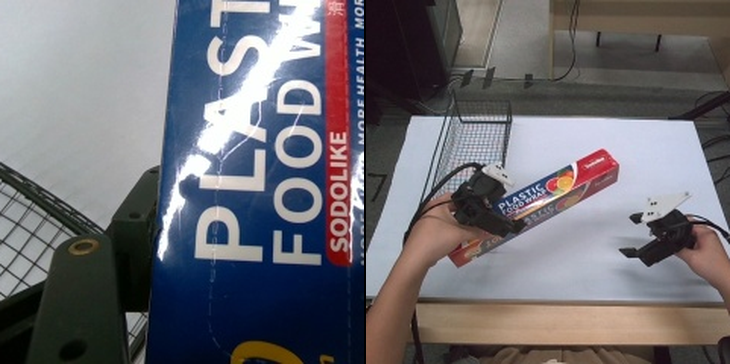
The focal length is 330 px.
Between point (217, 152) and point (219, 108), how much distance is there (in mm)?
11

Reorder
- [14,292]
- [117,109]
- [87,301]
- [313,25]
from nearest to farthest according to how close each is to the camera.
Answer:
[87,301], [313,25], [14,292], [117,109]

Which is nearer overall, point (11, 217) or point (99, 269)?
point (99, 269)

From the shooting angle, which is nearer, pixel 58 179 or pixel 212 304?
pixel 212 304

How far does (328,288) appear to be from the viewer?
0.221 feet

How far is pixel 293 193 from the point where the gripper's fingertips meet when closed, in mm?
36

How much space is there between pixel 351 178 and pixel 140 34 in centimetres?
24.0

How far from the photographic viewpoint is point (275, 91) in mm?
79

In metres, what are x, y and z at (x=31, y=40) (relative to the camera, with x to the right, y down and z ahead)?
(-0.114, -0.109, 0.273)

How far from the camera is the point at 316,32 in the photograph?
0.262 feet

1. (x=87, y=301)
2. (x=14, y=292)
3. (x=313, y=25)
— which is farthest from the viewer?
(x=14, y=292)

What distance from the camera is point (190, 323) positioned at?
0.237ft

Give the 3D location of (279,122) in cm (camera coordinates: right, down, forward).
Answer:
(2.4, -1.5, 7.7)

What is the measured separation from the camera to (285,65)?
3.14 inches

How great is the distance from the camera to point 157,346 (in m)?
0.07

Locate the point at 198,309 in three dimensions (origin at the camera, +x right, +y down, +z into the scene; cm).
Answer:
(0.4, 2.8, 7.3)

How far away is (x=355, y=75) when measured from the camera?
7.6cm

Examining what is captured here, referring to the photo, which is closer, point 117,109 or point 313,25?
point 313,25

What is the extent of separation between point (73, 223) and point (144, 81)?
117 mm

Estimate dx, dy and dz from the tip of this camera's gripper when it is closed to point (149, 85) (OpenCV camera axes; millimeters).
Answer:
(-51, -76, 149)

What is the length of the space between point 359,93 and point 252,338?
0.06 m

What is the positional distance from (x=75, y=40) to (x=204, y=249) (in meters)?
0.25

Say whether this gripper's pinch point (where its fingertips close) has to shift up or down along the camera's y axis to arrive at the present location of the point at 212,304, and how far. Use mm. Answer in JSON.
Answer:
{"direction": "down", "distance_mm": 25}

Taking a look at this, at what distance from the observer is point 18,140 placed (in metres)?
0.25

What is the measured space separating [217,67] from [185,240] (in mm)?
44

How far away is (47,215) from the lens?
23.9 cm

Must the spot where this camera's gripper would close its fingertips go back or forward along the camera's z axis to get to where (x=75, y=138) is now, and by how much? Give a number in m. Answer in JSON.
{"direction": "forward", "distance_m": 0.143}
